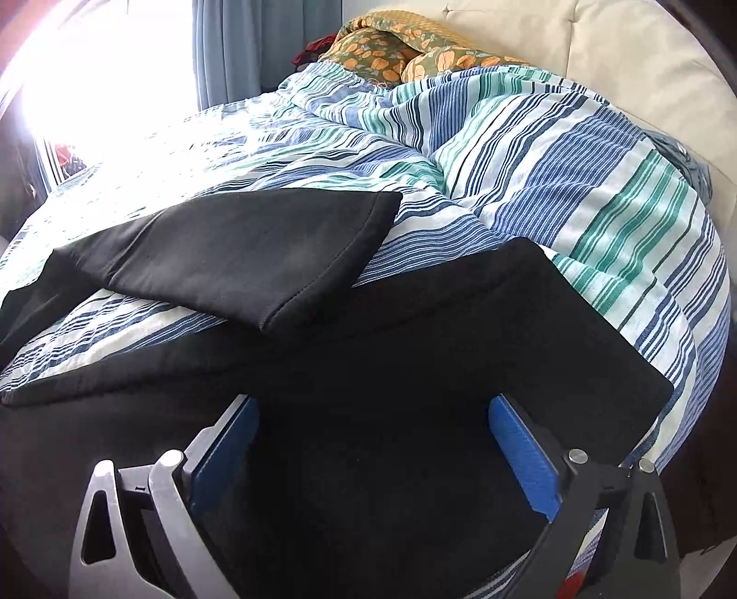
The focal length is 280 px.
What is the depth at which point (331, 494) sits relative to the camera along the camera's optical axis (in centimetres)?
9.2

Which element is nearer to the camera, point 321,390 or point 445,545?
point 445,545

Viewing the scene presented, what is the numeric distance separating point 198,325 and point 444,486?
0.142 meters

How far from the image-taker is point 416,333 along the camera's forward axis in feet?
0.397

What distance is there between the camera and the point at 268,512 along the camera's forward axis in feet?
0.282

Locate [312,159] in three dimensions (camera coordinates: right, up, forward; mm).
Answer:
(-75, 197, 312)

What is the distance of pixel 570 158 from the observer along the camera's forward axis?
159mm

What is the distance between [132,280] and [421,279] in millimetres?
210

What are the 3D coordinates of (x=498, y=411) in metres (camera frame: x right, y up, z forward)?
(0.049, -0.037, 0.098)

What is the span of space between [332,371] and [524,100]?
306 millimetres

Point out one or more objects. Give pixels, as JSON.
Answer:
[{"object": "orange floral blanket", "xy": [392, 50]}, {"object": "cream headboard", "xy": [622, 55]}]

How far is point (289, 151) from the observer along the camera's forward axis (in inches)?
14.22

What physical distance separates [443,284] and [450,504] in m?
0.097

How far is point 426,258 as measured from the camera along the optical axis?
0.518 ft

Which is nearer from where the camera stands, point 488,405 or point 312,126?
point 488,405

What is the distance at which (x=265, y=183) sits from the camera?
276 millimetres

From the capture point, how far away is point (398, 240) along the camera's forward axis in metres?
0.168

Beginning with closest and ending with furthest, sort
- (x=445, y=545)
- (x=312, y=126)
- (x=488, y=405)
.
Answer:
(x=445, y=545) < (x=488, y=405) < (x=312, y=126)
